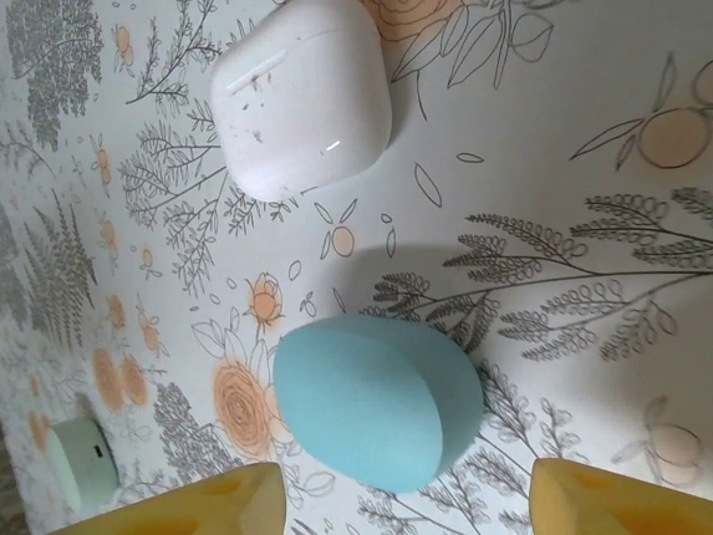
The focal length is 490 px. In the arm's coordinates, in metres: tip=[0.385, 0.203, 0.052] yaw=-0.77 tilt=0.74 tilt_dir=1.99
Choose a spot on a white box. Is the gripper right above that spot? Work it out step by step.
White box: pixel (301, 92)
Going straight down, the gripper lands at: (464, 444)
Offset right in the image: about -0.043 m
Offset up in the image: about 0.080 m
Image right, in the arm's axes = (cos(yaw), sin(yaw)) = (cos(-0.77), sin(-0.77)) = (0.718, -0.696)
Image up, in the arm's axes = (-sin(yaw), cos(yaw)) = (0.696, 0.718)
Move = offset right * image right + offset up * image up = -0.043 * (0.718, -0.696) + 0.080 * (0.696, 0.718) = (0.025, 0.087) m
Goal = tip + move = (0.385, 0.203) + (0.025, 0.087) = (0.410, 0.290) m
Length of the move = sqrt(0.025^2 + 0.087^2) = 0.091 m
Lined up (within 0.02 m)? 0.091 >= 0.02, so no
